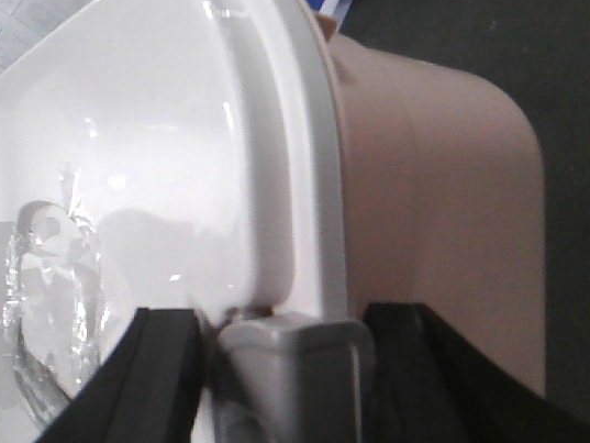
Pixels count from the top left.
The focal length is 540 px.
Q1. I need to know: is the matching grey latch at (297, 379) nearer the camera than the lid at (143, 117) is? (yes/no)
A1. Yes

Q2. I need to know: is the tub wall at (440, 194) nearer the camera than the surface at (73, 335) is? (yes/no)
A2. Yes

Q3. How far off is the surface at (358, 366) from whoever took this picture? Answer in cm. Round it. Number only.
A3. 9

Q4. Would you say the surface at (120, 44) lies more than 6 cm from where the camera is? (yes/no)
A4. Yes

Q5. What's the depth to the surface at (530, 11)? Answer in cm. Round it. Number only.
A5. 55

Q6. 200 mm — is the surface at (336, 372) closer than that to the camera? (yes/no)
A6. Yes

